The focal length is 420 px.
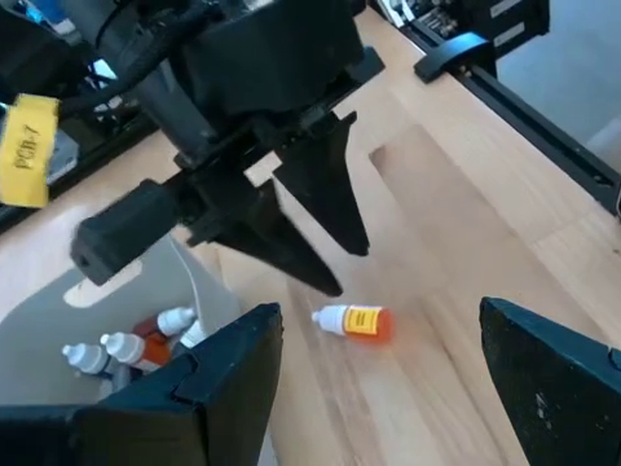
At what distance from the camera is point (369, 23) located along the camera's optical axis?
17.12 inches

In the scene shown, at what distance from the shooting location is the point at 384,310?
227mm

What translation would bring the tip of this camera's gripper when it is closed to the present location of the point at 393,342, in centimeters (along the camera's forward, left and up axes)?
(12.0, -2.9, -4.0)

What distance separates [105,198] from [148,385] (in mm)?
474

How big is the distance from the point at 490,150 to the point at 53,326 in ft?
1.025

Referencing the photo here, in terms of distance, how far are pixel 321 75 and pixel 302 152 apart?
64 millimetres

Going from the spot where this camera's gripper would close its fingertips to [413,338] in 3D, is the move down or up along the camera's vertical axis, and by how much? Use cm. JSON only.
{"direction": "down", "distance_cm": 3.7}

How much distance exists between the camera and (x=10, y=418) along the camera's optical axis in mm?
36

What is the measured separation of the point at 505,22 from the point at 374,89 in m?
0.296

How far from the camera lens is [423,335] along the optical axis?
223mm

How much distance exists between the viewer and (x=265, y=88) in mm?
151

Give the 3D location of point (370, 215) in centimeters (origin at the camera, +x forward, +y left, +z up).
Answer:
(28.8, -4.2, 1.2)

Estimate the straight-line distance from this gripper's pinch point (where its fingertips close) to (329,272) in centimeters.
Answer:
10.5

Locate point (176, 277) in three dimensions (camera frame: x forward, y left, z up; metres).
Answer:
(0.289, 0.090, -0.030)

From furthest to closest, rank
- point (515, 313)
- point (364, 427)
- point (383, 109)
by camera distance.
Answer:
point (383, 109) > point (364, 427) > point (515, 313)

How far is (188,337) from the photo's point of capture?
28.2 centimetres

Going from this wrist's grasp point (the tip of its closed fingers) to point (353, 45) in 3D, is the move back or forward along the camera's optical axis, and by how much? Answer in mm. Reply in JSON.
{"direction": "forward", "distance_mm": 49}

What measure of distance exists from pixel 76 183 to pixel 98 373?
13.26 inches

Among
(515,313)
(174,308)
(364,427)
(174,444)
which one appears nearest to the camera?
(174,444)

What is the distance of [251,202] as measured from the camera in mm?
184

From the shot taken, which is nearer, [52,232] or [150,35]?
[150,35]

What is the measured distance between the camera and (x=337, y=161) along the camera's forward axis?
0.698 feet

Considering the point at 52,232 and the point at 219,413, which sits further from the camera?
the point at 52,232

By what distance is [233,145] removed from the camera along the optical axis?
0.615 feet

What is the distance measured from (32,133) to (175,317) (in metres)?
0.166

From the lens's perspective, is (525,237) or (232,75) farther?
(525,237)

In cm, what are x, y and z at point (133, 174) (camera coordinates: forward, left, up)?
(49.0, 19.9, 6.7)
